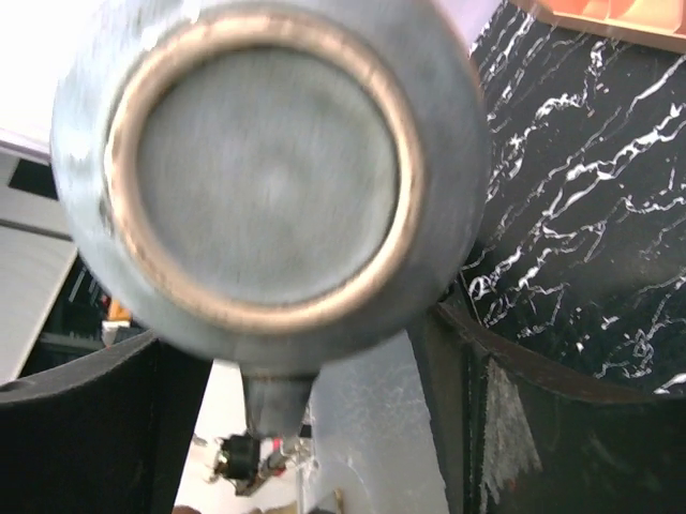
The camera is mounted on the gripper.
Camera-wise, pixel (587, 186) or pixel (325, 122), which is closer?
pixel (325, 122)
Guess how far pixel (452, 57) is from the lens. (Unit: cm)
7.9 cm
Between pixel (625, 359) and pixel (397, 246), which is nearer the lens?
pixel (397, 246)
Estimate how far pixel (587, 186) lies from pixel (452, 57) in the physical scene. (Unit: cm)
40.2 cm
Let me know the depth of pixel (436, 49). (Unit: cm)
7.7 cm
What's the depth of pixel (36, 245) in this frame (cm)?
302.6 cm
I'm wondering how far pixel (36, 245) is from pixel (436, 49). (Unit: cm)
370.6 cm
